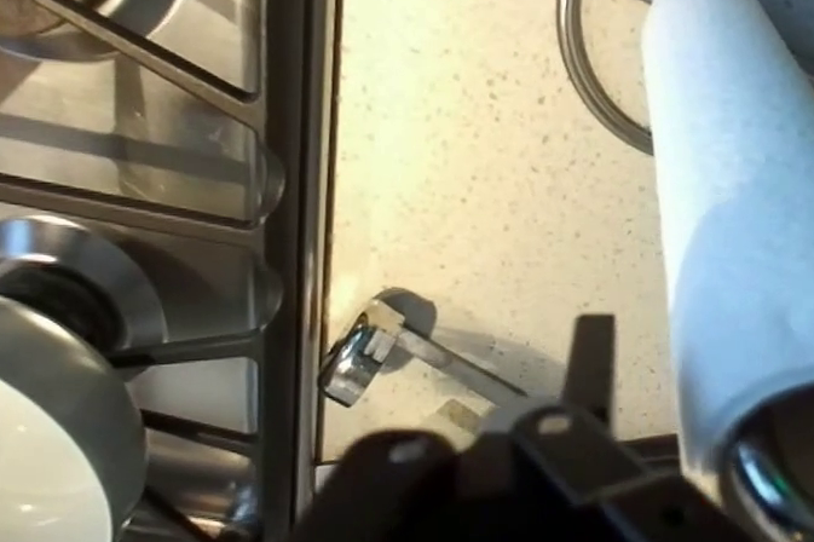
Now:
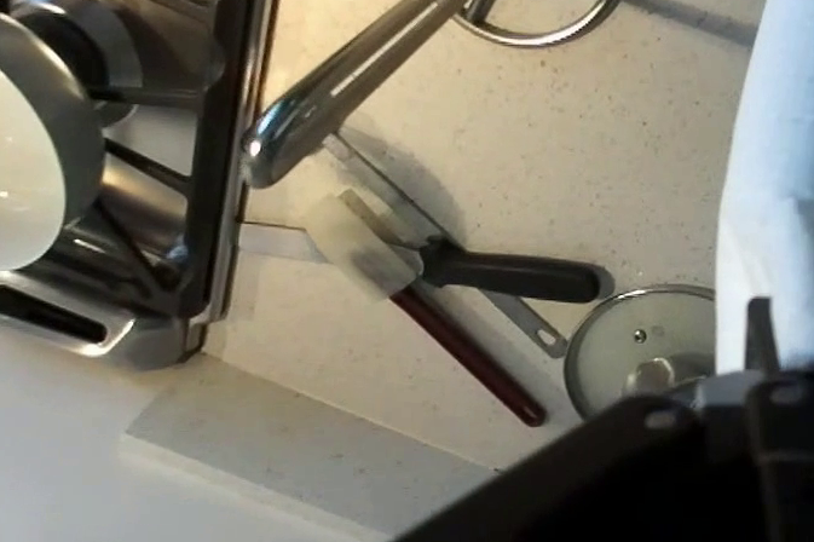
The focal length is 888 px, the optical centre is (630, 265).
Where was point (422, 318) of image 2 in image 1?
hidden
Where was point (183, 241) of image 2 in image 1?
[250, 500]
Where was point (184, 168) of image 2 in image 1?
[245, 425]
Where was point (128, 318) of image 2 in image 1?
out of view
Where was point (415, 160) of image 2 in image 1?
[531, 349]
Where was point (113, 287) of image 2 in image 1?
out of view
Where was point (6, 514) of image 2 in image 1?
out of view
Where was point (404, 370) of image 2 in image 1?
out of view
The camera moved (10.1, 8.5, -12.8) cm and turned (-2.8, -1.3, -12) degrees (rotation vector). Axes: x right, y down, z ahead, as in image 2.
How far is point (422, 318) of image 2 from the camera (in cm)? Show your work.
Same point in image 1: hidden, so can't triangulate
Estimated depth ≈ 67.3 cm
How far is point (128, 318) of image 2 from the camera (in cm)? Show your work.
Same point in image 1: out of view, so can't triangulate
Estimated depth ≈ 67.7 cm
